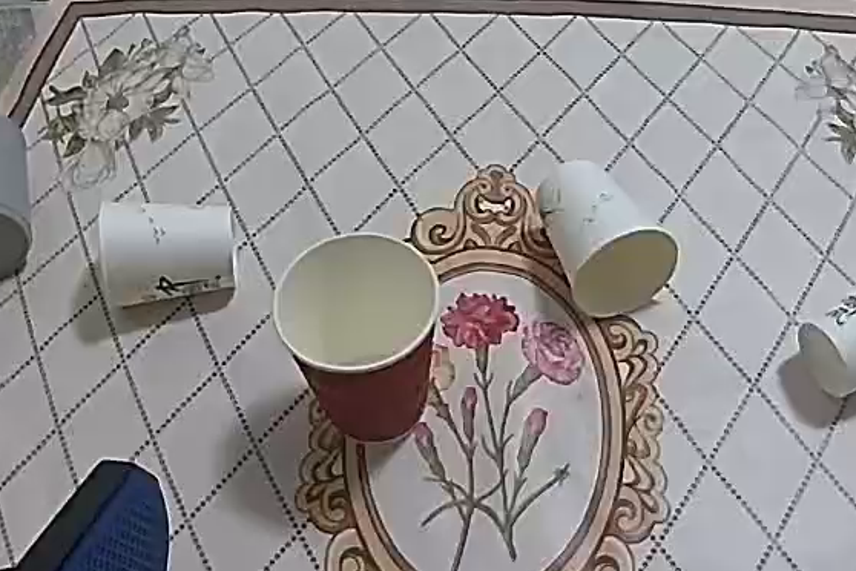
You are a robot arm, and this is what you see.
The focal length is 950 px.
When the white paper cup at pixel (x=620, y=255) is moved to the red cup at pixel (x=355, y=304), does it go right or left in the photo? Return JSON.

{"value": "left"}

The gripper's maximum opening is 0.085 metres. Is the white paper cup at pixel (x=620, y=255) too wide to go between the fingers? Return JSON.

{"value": false}

